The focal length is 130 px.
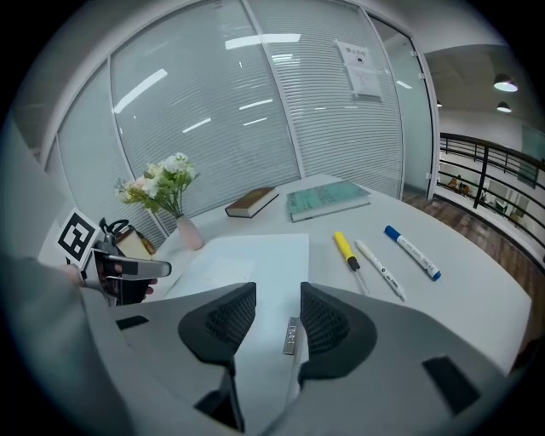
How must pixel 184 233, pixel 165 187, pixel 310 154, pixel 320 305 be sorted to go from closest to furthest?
pixel 320 305
pixel 165 187
pixel 184 233
pixel 310 154

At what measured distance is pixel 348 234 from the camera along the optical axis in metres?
0.279

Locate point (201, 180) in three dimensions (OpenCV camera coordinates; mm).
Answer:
(-467, -250, 735)

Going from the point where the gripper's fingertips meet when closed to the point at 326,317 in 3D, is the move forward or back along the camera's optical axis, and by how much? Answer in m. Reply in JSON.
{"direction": "back", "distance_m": 0.038}

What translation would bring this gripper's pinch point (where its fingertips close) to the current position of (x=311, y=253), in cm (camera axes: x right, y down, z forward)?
(8.5, 2.0, 16.2)

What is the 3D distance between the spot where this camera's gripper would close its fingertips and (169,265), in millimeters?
188

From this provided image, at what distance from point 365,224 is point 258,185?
67.1 cm

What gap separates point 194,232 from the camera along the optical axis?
39.6cm

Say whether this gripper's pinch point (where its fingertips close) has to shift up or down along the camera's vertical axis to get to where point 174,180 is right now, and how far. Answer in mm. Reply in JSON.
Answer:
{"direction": "up", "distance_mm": 156}

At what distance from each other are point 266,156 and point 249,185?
212 mm

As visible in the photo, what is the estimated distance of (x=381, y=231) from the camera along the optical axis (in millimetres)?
249

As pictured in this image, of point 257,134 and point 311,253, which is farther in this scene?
point 257,134

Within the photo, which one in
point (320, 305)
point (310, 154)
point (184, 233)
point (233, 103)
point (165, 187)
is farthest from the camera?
point (310, 154)

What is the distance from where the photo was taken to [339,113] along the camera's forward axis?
0.679 meters

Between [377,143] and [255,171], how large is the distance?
1.025 meters

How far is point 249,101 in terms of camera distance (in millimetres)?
583

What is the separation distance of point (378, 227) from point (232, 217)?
0.546 m

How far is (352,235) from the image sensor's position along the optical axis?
0.273 meters

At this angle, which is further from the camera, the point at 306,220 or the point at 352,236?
the point at 306,220

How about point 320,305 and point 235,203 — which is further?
point 235,203

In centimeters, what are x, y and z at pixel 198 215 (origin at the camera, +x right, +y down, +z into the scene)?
(-50.6, -2.5, 78.4)

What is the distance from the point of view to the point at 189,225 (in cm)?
38.3

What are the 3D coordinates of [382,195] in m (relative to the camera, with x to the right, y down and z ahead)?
(0.375, -0.084, 0.369)

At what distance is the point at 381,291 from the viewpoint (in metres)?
0.150

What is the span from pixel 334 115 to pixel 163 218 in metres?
1.406

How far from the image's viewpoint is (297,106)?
24.87 inches

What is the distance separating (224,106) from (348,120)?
822mm
